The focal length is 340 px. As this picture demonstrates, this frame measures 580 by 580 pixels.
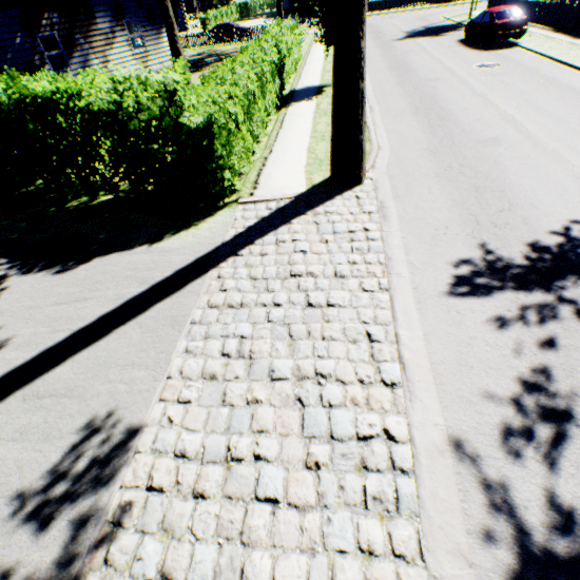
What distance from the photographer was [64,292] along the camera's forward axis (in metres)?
6.41

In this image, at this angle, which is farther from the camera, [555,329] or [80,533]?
[555,329]

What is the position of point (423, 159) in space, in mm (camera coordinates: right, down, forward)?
(3626, -3567, 9276)

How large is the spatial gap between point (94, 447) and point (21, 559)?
1.11 metres

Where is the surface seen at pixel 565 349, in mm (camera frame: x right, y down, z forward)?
(3603, 775, 4560)

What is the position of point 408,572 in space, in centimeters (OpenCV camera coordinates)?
(103, 246, 303)

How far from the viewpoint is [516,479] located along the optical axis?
350 cm

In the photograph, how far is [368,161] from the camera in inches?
367

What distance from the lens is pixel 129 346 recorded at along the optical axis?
5.26 meters

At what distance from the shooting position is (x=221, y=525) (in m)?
3.37

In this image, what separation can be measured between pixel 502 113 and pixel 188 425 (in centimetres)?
1342

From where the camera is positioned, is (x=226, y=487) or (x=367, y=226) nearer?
(x=226, y=487)

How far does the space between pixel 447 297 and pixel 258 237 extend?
3.80 meters

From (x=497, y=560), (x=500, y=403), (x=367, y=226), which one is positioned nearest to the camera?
(x=497, y=560)

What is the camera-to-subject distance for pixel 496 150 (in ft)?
30.6

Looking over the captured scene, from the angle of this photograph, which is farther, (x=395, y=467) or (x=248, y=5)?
(x=248, y=5)

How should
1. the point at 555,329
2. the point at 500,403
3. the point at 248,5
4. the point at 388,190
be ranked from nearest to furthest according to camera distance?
the point at 500,403
the point at 555,329
the point at 388,190
the point at 248,5

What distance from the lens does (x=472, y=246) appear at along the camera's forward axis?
20.7 ft

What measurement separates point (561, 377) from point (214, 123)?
752 centimetres

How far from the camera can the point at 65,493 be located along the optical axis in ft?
12.3

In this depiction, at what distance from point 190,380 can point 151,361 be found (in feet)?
2.57

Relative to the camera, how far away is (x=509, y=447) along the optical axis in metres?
3.73

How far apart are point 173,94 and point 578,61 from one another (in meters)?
18.1
